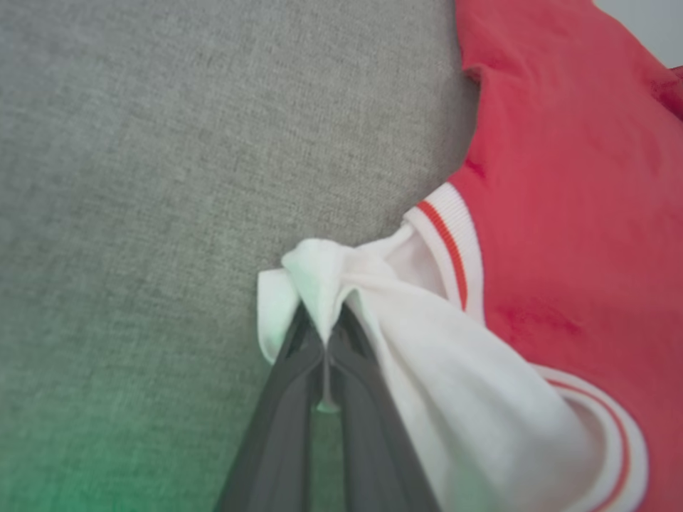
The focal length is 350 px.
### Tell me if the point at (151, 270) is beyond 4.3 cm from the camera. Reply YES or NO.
YES.

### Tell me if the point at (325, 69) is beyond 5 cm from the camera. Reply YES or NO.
YES.

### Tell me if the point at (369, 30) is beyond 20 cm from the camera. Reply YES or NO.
NO.

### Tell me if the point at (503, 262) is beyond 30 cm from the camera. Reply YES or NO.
NO.

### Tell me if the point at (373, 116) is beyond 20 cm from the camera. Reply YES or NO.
NO.

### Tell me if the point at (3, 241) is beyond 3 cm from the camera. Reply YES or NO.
YES.

